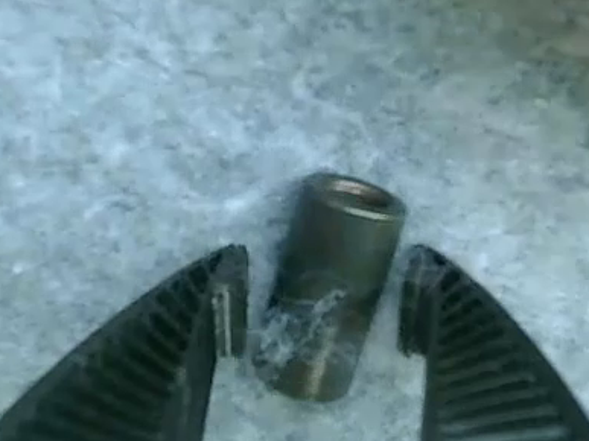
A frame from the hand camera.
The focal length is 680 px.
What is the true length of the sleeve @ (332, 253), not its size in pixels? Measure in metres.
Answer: 0.037
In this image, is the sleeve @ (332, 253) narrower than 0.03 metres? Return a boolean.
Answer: true
